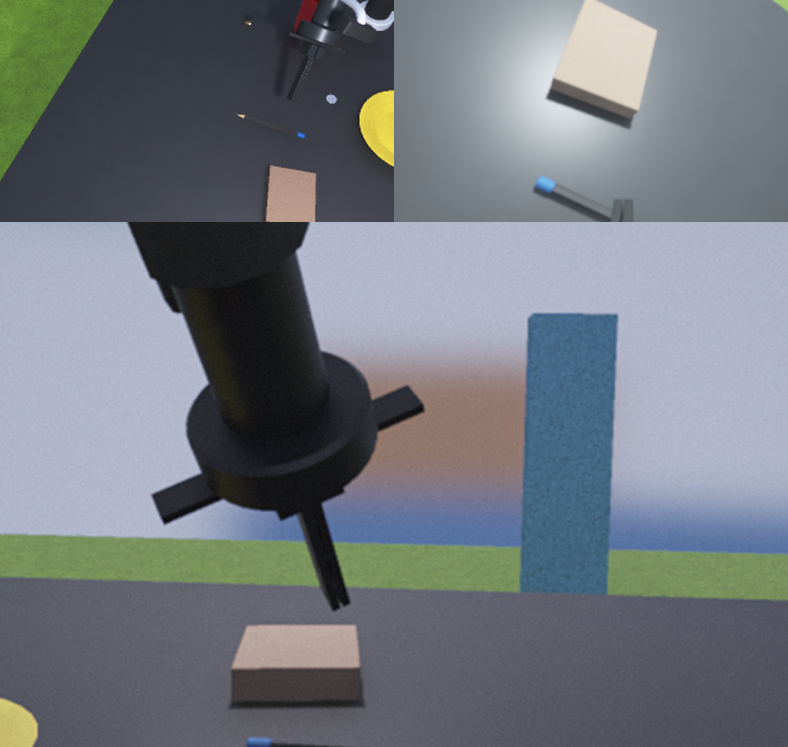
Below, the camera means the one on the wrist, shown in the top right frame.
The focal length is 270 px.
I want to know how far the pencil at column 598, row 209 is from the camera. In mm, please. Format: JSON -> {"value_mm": 241}
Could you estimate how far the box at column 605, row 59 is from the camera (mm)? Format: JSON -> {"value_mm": 282}
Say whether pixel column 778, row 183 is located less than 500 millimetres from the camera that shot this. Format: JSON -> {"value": true}
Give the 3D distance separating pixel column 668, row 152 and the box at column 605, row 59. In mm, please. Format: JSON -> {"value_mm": 118}
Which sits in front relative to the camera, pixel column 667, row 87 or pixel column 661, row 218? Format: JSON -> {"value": "pixel column 661, row 218"}
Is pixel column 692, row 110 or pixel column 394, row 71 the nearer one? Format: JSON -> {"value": "pixel column 394, row 71"}
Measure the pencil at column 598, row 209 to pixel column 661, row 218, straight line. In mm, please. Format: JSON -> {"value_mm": 68}
